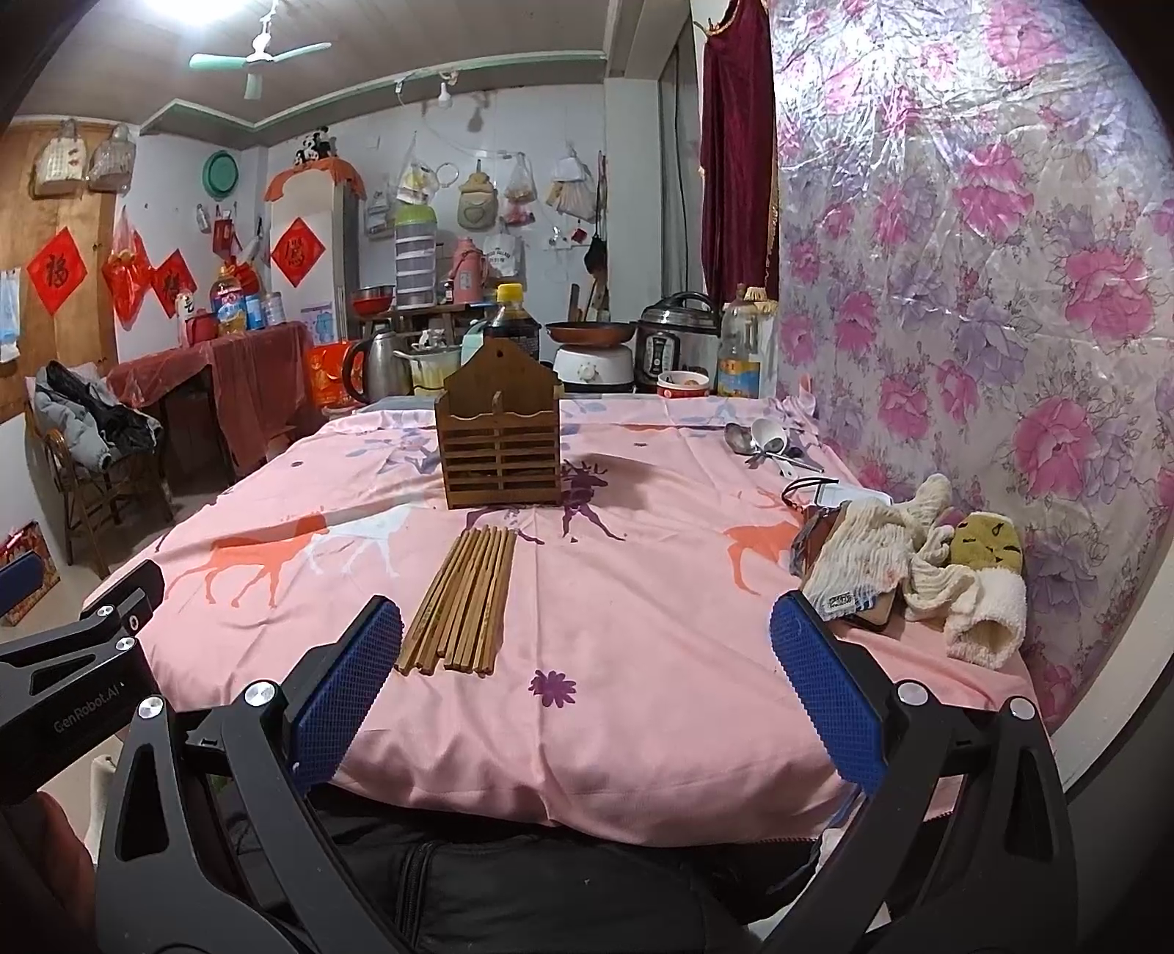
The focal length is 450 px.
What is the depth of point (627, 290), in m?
2.461
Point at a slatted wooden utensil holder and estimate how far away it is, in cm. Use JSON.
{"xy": [500, 441], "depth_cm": 52.2}
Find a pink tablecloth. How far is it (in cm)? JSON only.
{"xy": [624, 624], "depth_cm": 34.9}
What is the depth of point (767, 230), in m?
0.815
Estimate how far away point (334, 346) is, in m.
2.065
